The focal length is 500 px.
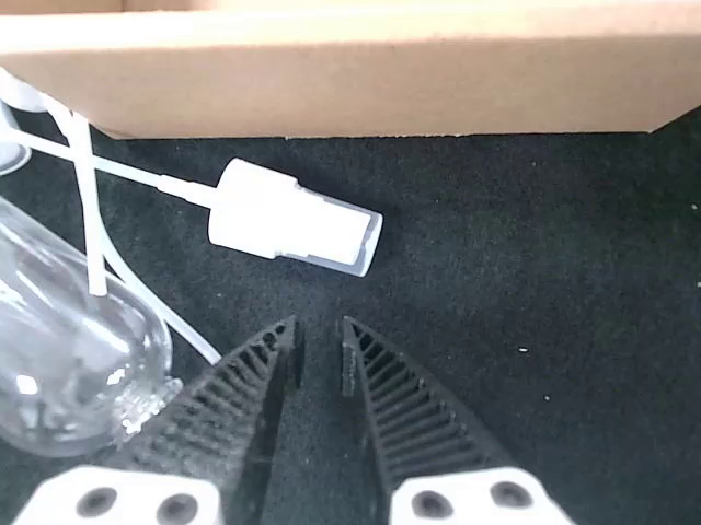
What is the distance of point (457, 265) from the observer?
162mm

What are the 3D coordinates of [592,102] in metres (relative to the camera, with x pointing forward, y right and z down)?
(0.144, 0.072, -0.044)

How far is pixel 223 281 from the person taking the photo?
16.5 centimetres

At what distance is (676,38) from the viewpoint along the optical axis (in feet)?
0.356

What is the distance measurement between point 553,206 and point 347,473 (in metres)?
0.108

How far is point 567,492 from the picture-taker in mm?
154

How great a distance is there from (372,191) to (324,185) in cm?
1.6

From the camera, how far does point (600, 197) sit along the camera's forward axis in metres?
0.161

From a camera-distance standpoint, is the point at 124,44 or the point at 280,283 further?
the point at 280,283

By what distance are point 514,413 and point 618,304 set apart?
48 millimetres

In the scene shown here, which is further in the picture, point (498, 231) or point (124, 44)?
point (498, 231)

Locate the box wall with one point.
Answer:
(351, 77)

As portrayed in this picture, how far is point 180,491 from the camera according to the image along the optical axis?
76 mm

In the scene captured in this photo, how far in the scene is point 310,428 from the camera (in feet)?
0.527

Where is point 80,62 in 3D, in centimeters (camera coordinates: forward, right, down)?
(12.0, -6.3, -4.7)

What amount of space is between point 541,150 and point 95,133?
0.150m

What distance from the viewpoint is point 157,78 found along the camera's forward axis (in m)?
0.128

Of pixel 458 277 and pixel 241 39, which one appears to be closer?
pixel 241 39
